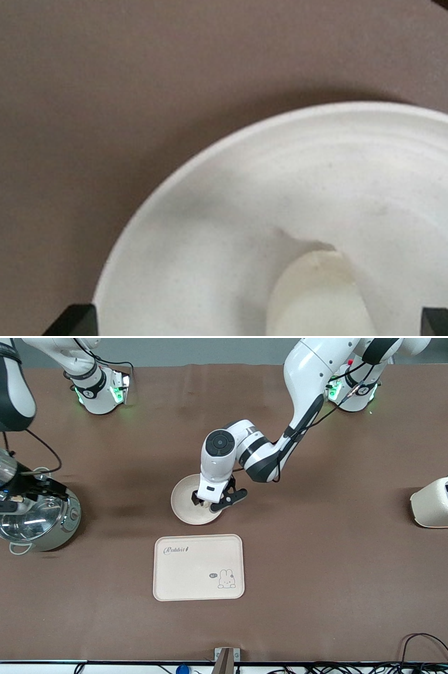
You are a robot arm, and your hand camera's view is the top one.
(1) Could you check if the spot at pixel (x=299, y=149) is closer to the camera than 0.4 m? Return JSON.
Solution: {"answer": true}
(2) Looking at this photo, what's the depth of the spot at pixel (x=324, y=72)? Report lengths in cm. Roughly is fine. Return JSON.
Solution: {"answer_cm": 21}
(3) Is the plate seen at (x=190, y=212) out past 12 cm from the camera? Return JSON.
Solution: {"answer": true}
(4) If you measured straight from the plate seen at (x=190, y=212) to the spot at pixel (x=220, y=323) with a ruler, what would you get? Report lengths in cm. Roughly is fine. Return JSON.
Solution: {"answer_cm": 5}
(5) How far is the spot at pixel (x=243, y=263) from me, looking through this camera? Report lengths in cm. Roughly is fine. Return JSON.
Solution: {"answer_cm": 22}
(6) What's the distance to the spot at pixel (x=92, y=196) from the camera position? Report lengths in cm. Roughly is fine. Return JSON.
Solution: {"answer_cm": 22}
